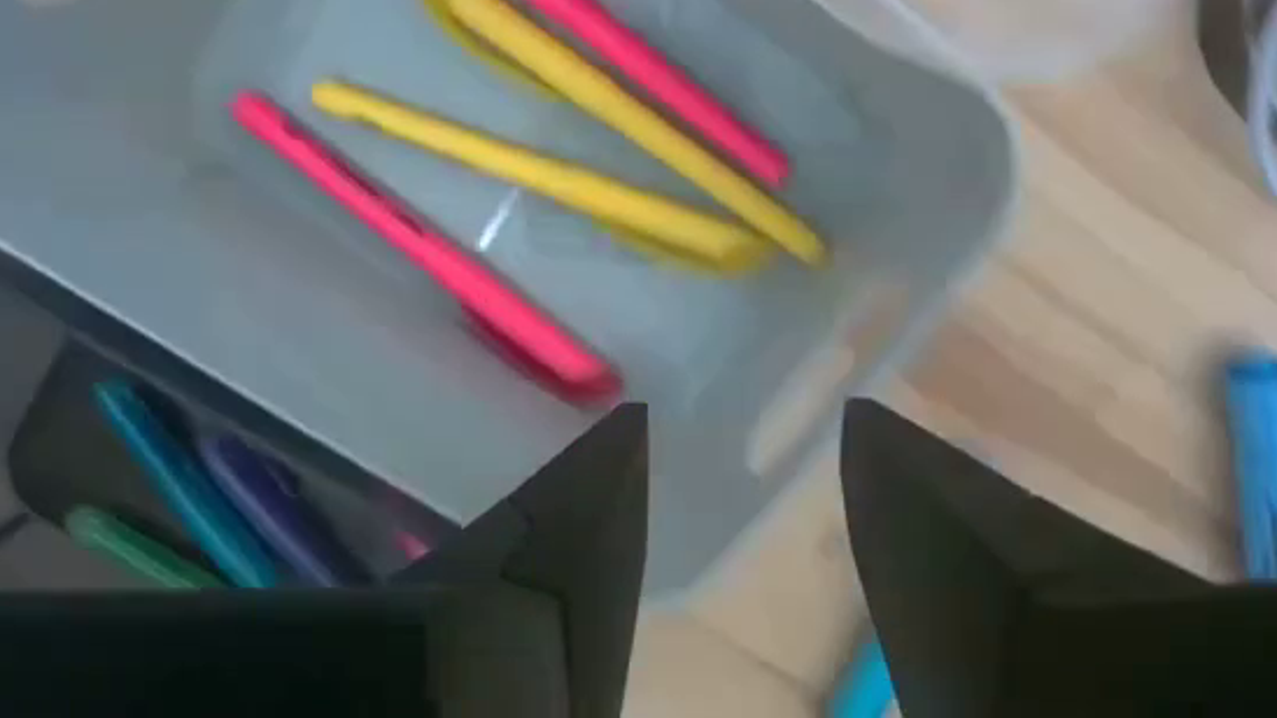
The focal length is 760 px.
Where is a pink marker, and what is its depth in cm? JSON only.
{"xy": [579, 376], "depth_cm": 23.2}
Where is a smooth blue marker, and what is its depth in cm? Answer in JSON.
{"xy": [222, 532], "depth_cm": 24.4}
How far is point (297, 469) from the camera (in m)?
0.251
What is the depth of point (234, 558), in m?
0.245
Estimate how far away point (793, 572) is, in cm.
26.4
